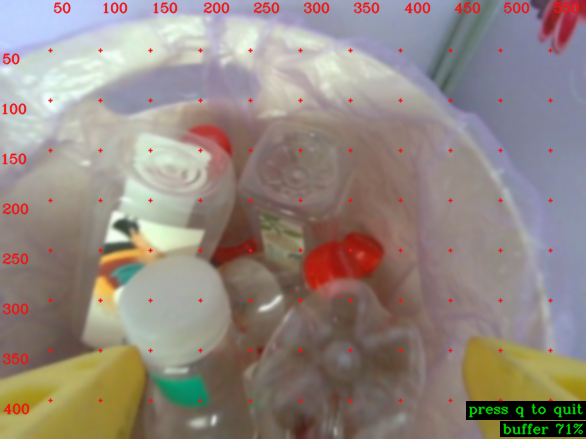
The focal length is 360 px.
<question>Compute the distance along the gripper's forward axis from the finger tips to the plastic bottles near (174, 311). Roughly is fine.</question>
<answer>4 centimeters</answer>
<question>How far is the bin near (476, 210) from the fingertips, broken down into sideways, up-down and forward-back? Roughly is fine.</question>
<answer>right: 7 centimeters, up: 2 centimeters, forward: 6 centimeters</answer>
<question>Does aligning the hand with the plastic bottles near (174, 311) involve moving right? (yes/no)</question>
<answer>no</answer>
